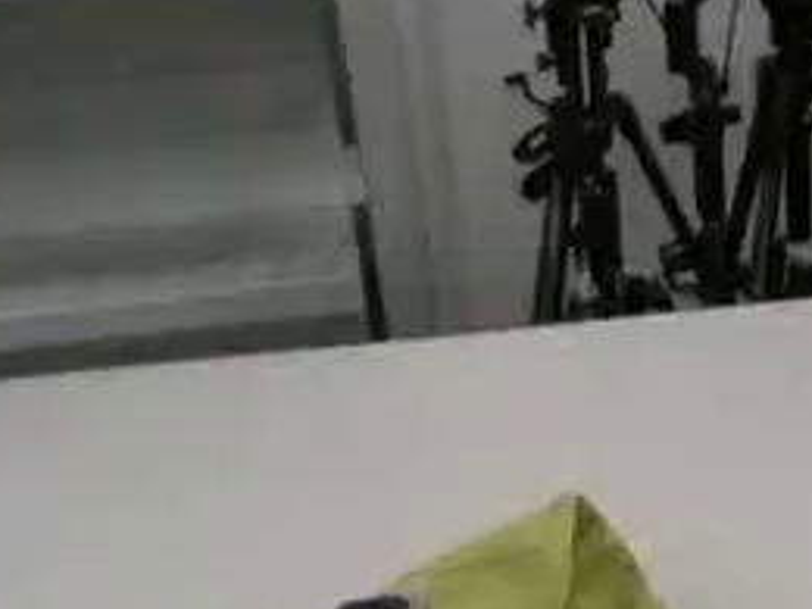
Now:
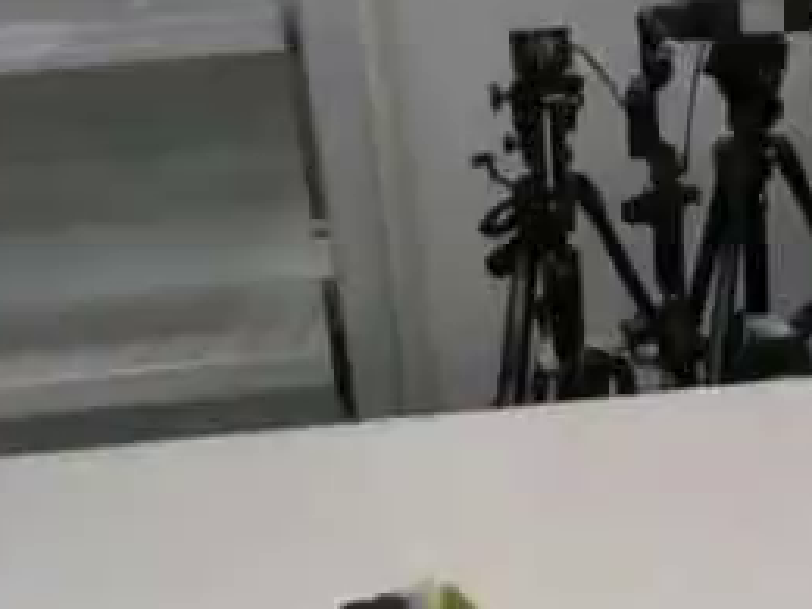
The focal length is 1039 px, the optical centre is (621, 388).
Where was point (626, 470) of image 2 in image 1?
[670, 390]
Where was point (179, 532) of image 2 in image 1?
[205, 454]
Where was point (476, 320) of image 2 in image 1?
[509, 247]
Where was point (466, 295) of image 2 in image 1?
[499, 223]
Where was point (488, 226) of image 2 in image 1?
[522, 151]
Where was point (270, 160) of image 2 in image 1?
[297, 83]
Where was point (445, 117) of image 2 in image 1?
[476, 48]
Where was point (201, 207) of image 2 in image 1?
[228, 133]
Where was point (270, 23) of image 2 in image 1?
out of view
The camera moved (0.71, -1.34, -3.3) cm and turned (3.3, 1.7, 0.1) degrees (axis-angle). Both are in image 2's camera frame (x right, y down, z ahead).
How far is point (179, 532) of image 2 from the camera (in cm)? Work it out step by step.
In image 1: (205, 454)
Lens distortion: small
Corrected for the turn = (205, 454) rotated by (-3.3, -1.7, -0.1) degrees = (167, 516)
Parallax in y = 516 - 532 = -16 px
Pixels from centre = 516 - 388 = 128 px
Depth = (focal length * move down - pixels from centre * move ahead) / parallax = (1039 * (-1.34) - 128 * (-3.3)) / (-16) = (-1392.26 - (-422.4)) / (-16) = -969.86 / (-16) = 60.6 cm
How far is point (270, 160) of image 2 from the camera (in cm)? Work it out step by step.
In image 1: (297, 83)
Lens distortion: small
Corrected for the turn = (297, 83) rotated by (-3.3, -1.7, -0.1) degrees = (268, 145)
Parallax in y = 145 - 160 = -15 px
Pixels from centre = 145 - 388 = -243 px
Depth = (focal length * move down - pixels from centre * move ahead) / parallax = (1039 * (-1.34) - (-243) * (-3.3)) / (-15) = (-1392.26 - 801.9) / (-15) = -2194.16 / (-15) = 146.3 cm
